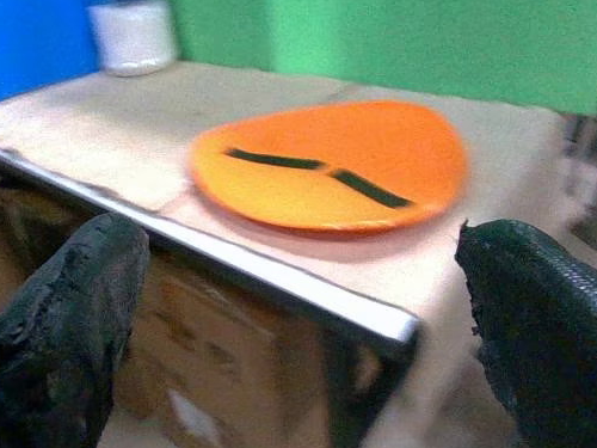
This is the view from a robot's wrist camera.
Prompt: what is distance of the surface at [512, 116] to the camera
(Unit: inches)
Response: approx. 19.0 in

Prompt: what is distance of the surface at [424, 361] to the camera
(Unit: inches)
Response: approx. 11.9 in

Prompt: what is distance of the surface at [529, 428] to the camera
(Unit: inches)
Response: approx. 3.1 in

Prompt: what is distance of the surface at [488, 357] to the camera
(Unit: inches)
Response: approx. 3.6 in

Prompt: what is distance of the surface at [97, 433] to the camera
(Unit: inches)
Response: approx. 2.9 in

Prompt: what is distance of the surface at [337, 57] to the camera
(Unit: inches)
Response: approx. 23.4 in

